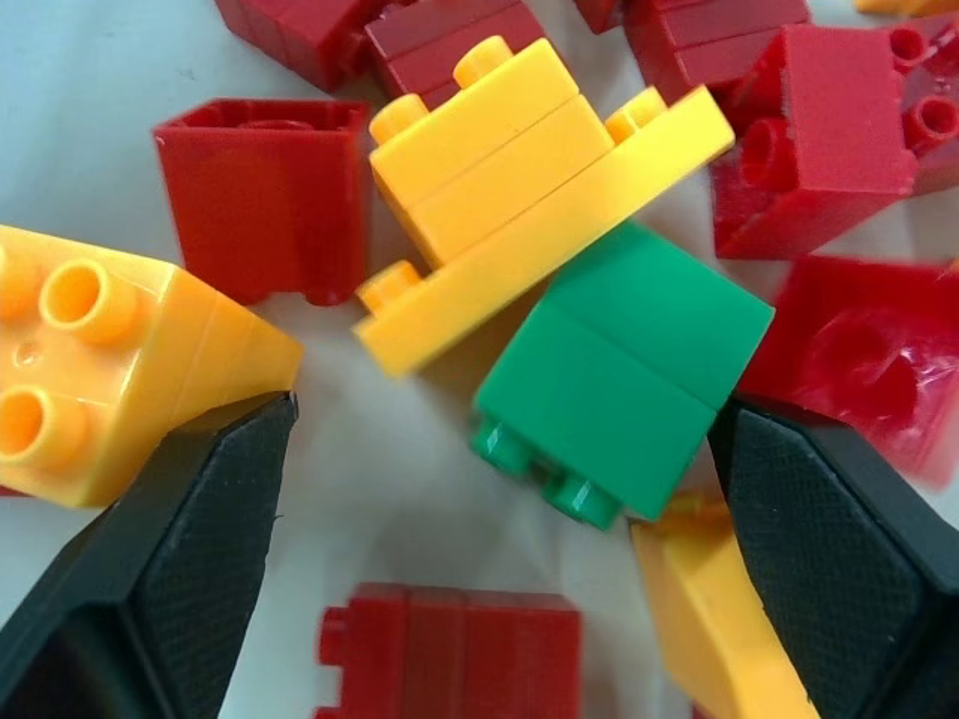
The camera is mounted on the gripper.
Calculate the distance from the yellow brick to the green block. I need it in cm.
3.2

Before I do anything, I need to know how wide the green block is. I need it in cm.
3.2

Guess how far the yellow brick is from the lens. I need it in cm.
8.8

